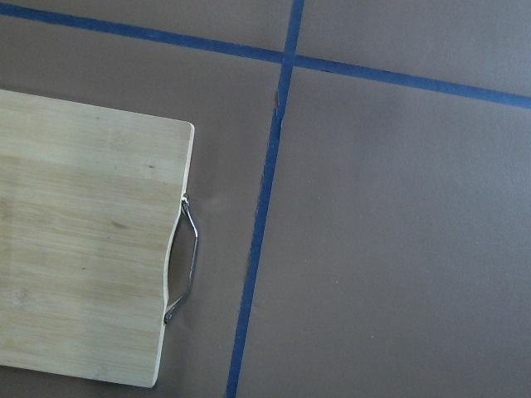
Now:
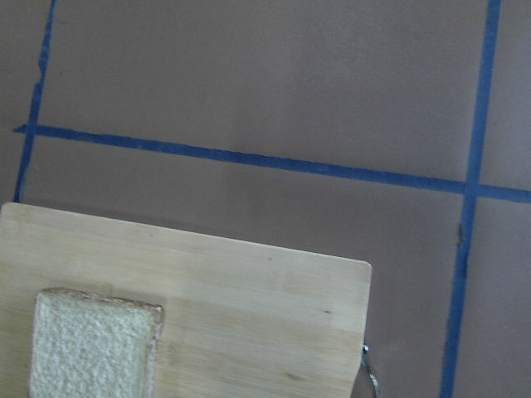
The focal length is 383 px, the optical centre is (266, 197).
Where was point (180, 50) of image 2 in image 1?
out of view
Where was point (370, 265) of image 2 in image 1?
[192, 125]
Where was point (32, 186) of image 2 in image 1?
out of view
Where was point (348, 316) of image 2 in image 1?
[171, 170]
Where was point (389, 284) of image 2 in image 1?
[212, 145]
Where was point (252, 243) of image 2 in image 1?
[81, 103]
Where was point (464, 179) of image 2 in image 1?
[283, 49]
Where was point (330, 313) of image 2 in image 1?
[153, 167]
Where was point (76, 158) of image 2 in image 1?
out of view
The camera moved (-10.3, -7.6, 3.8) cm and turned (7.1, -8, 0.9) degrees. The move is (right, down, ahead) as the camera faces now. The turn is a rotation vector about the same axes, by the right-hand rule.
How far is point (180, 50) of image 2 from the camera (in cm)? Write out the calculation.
Same point in image 1: out of view, so can't triangulate
Depth ≈ 36.4 cm
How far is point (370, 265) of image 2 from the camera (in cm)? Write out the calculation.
Same point in image 1: (192, 125)
Lens distortion: small
With the camera's turn undone = (192, 125) rotated by (-7.1, 8, -0.9) degrees = (246, 175)
Shift in x = 246 − 370 = -124 px
Pixels from centre = 246 − 266 = -20 px
Depth = (focal length × move right − pixels from centre × move ahead) ÷ shift = (383 × (-10.3) − (-20) × 3.8) ÷ (-124) = (-3944.9 − (-76)) ÷ (-124) = -3868.9 ÷ (-124) = 31.2 cm
